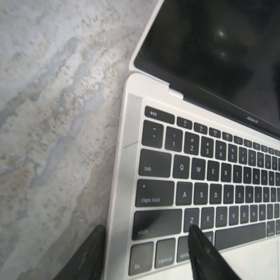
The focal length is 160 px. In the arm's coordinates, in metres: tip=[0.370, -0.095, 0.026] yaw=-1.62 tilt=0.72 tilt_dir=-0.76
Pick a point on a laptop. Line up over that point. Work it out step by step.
Laptop: at (133, 121)
Where the gripper would land: (141, 225)
Offset right in the image ≈ -0.007 m
Offset up in the image ≈ 0.063 m
Image right, in the arm's axes = (cos(yaw), sin(yaw)) = (cos(-1.62), sin(-1.62)) = (-0.049, -0.999)
Image up, in the arm's axes = (-sin(yaw), cos(yaw)) = (0.999, -0.049)
Move = offset right × image right + offset up × image up = -0.007 × (-0.049, -0.999) + 0.063 × (0.999, -0.049) = (0.063, 0.004) m
Goal = tip + move = (0.370, -0.095) + (0.063, 0.004) = (0.433, -0.091) m
Distance to move = √(0.063² + 0.004²) = 0.063 m
Lined up to begin with (within 0.02 m)? 0.063 ≥ 0.02, so no
